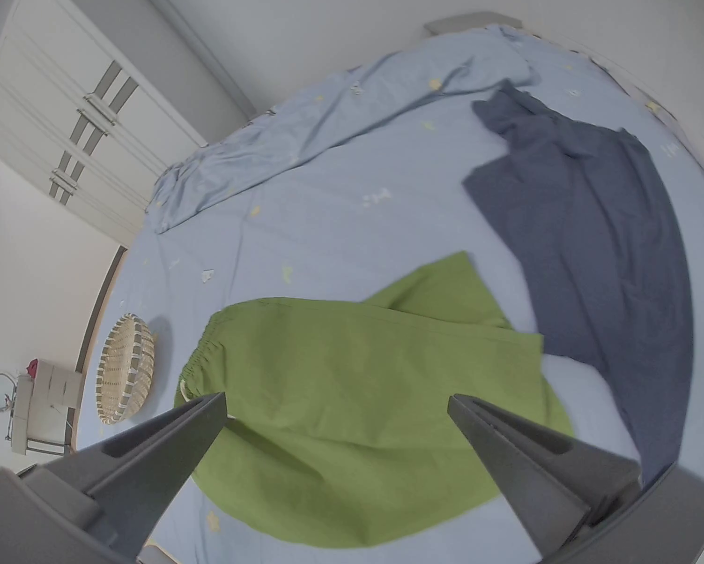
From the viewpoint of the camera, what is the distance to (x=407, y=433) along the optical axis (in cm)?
22.6

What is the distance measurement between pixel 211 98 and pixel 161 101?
34.5 centimetres

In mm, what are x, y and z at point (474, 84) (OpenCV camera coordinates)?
(289, -448, 429)

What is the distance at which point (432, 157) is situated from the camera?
0.400m

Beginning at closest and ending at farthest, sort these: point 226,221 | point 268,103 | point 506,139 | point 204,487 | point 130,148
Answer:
point 204,487 → point 506,139 → point 226,221 → point 130,148 → point 268,103

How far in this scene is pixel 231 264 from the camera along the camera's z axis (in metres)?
0.483

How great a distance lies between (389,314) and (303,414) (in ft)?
0.508

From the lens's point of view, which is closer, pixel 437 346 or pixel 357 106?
pixel 437 346

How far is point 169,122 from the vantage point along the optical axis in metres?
0.852

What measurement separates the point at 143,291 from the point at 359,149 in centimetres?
79.3

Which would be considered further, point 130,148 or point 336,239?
point 130,148

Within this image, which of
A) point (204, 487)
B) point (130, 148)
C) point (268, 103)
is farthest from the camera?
point (268, 103)

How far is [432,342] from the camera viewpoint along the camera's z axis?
0.257 metres

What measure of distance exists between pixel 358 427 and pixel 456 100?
2.125ft

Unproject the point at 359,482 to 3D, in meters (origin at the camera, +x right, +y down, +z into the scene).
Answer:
(0.012, 0.218, 0.219)

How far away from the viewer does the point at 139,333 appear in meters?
0.411

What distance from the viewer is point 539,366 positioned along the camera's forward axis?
200mm

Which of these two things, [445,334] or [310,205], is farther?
[310,205]

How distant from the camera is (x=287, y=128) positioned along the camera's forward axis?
1.886 ft

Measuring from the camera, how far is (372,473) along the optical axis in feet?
0.716

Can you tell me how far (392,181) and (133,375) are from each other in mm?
631

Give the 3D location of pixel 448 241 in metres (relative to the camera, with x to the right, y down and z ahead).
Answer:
(0.132, -0.054, 0.320)

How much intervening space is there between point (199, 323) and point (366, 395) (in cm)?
38.5
